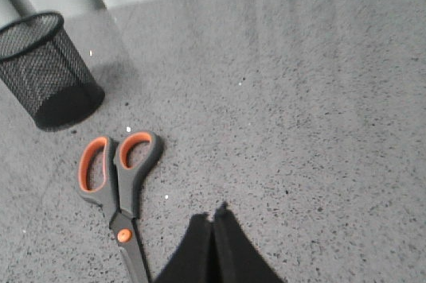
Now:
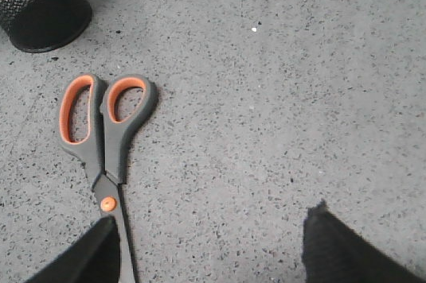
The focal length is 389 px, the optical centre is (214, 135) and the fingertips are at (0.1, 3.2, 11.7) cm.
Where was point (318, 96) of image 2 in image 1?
[300, 123]
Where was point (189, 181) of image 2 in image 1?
[195, 207]
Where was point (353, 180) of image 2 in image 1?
[341, 183]
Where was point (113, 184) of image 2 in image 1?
[128, 219]
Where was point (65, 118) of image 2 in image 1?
[84, 173]
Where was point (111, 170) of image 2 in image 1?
[125, 207]
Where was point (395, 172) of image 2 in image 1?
[376, 171]
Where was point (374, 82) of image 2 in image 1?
[347, 105]
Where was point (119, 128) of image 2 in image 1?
[131, 172]
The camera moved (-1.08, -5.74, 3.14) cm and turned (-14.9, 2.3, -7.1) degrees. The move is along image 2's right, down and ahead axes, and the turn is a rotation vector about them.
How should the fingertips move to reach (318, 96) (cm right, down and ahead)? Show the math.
Match in image 1: (300, 123)
Lens distortion: small
With the camera's turn undone = (300, 123) rotated by (14.9, -2.3, 7.1) degrees = (294, 30)
Disparity in y = 30 - 96 = -66 px
Pixels from centre = 30 - 135 = -105 px
Depth = (focal length * move down - pixels from centre * move ahead) / disparity = (389 * (-5.74) - (-105) * 3.14) / (-66) = (-2232.86 - (-329.7)) / (-66) = -1903.16 / (-66) = 28.8 cm
Right of the camera = (x - centre x) * depth / focal length = (318 - 214) * 28.8 / 389 = 7.7 cm
Down from the camera = (y - centre y) * depth / focal length = (96 - 135) * 28.8 / 389 = -2.9 cm
From the fingertips = (right, down, depth) - fingertips = (7.7, -2.9, 28.8) - (0.1, 3.2, 11.7) = (7.6, -6.1, 17.1) cm
Between the fingers? no
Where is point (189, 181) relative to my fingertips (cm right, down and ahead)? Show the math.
Match in image 1: (195, 207)
Lens distortion: small
With the camera's turn undone = (195, 207) rotated by (14.9, -2.3, 7.1) degrees = (177, 101)
Disparity in y = 101 - 181 = -80 px
Pixels from centre = 101 - 135 = -34 px
Depth = (focal length * move down - pixels from centre * move ahead) / disparity = (389 * (-5.74) - (-34) * 3.14) / (-80) = (-2232.86 - (-106.76)) / (-80) = -2126.1 / (-80) = 26.6 cm
Right of the camera = (x - centre x) * depth / focal length = (189 - 214) * 26.6 / 389 = -1.7 cm
Down from the camera = (y - centre y) * depth / focal length = (181 - 135) * 26.6 / 389 = 3.1 cm
From the fingertips = (right, down, depth) - fingertips = (-1.7, 3.1, 26.6) - (0.1, 3.2, 11.7) = (-1.8, -0.1, 14.9) cm
Between the fingers? no
